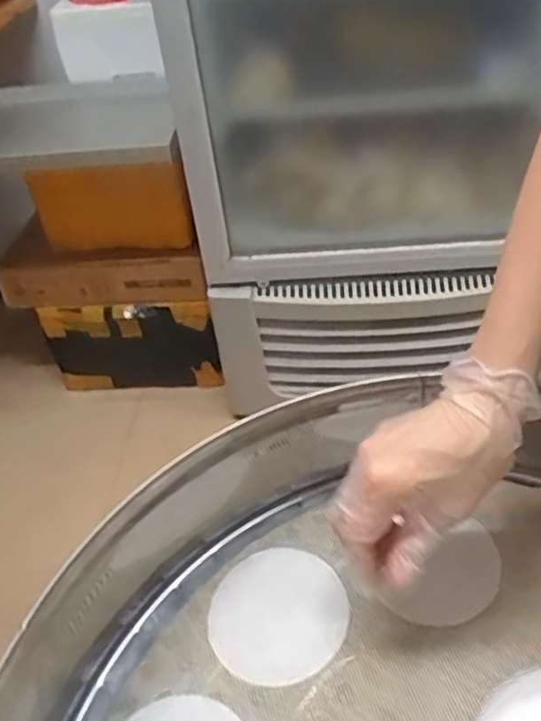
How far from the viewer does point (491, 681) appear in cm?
42.6

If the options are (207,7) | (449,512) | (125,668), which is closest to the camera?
(449,512)

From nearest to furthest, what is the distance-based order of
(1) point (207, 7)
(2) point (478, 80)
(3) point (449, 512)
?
1. (3) point (449, 512)
2. (1) point (207, 7)
3. (2) point (478, 80)

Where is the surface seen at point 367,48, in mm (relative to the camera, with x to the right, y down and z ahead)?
(158, -506, 1040)

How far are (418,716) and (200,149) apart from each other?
2.839 ft

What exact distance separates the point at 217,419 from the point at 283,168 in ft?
1.741

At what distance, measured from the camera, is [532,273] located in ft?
1.250

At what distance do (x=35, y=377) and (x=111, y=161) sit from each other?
61.0 cm

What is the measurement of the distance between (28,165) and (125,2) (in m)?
0.397

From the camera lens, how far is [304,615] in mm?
474

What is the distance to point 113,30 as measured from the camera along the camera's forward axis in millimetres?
1234

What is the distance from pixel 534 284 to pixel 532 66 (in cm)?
83.4

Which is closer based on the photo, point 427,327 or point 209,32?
point 209,32

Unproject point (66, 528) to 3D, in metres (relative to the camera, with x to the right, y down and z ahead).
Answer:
(-0.363, 0.298, 1.250)

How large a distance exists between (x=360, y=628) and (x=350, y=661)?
0.022 m

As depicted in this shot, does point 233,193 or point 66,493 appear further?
point 66,493

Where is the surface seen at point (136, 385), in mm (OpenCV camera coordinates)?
(-292, 53, 1496)

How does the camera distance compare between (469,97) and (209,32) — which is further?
(469,97)

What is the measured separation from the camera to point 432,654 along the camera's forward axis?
17.57 inches

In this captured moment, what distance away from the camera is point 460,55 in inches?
41.21

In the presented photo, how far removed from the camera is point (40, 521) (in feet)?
4.116

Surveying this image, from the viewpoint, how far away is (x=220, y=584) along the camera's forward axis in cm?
49.8

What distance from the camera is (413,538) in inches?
15.32
